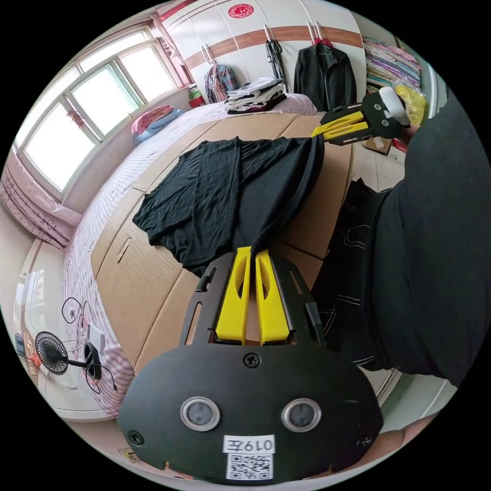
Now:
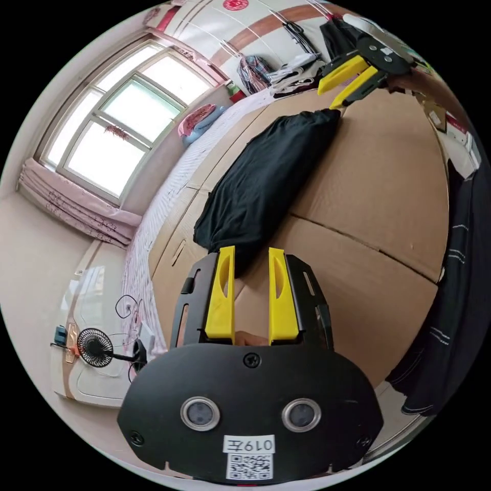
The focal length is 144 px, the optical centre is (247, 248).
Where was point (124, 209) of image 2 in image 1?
[65, 206]
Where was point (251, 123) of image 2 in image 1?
[203, 133]
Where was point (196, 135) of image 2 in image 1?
[147, 134]
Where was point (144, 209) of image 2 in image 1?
[84, 207]
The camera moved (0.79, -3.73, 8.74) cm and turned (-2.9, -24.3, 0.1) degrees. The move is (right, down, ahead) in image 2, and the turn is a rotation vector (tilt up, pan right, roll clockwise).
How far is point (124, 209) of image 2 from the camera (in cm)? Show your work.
In image 1: (65, 206)
Lens distortion: too large to triangulate
Depth ≈ 175.3 cm
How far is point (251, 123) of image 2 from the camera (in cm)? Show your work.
In image 1: (203, 133)
Lens distortion: too large to triangulate
Depth ≈ 66.5 cm
